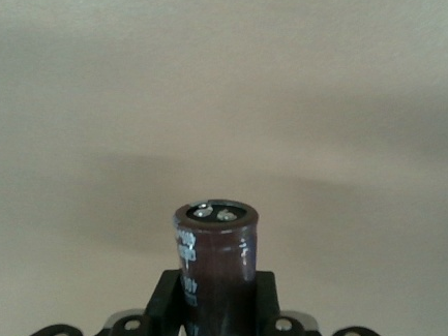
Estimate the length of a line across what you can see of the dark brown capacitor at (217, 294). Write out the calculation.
Actual size: about 2.4 cm
Edge pixels: (184, 294), (256, 294)
Size in the image = 256 - 184 = 72 px
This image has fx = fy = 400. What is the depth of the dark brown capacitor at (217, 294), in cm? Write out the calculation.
Depth = focal length * actual size / size in the image = 400 * 2.4 / 72 = 13.3 cm
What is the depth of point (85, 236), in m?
0.253
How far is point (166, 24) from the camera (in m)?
0.212
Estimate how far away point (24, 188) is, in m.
0.246
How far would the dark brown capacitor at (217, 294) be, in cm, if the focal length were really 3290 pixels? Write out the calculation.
Depth = focal length * actual size / size in the image = 3290 * 2.4 / 72 = 109.7 cm
